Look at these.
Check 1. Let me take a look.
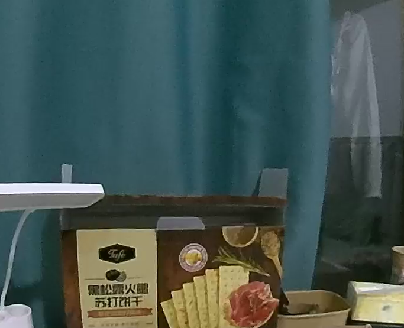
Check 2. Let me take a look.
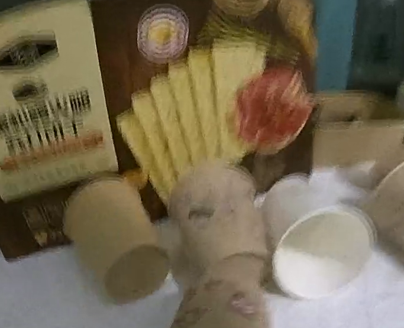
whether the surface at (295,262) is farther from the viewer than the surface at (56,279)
No
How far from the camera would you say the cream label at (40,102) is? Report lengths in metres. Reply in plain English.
The estimated depth of the cream label at (40,102) from the camera is 0.268 m.
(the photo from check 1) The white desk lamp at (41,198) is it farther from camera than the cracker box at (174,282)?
No
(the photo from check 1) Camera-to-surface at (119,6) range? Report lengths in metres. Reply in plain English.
The surface at (119,6) sits 0.571 m from the camera.
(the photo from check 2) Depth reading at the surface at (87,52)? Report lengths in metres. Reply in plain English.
The camera's distance to the surface at (87,52) comes out to 0.265 m.
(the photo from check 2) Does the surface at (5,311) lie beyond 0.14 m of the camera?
Yes
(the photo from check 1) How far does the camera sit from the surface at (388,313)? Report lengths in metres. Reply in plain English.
Relative to the camera, the surface at (388,313) sits at a depth of 0.555 m.
